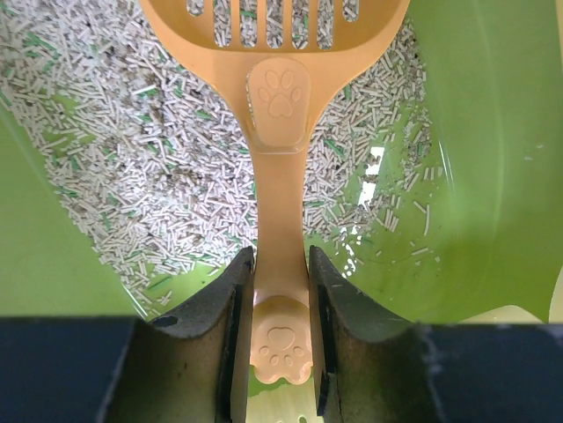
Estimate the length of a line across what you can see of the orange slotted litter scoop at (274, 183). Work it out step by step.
Actual span ≈ 10.4 cm
Edges: (274, 48), (274, 381)
Span in the image = 381 - 48 = 333 px
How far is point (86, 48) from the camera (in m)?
0.18
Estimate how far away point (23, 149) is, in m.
0.20
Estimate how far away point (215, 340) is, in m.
0.06
